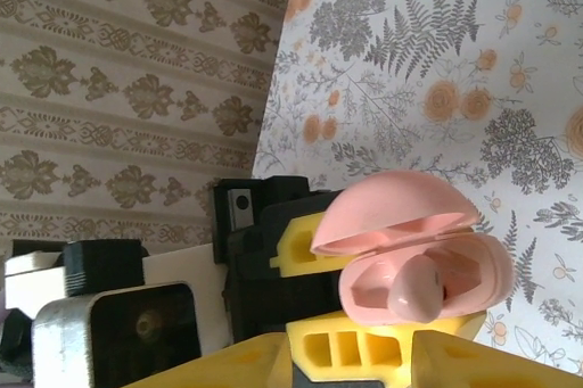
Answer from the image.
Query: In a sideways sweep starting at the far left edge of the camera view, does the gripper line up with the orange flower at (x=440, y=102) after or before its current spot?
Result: After.
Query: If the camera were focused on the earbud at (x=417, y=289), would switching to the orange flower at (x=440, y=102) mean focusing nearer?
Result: No.
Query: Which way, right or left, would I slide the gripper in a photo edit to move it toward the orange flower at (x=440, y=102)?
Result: Right.
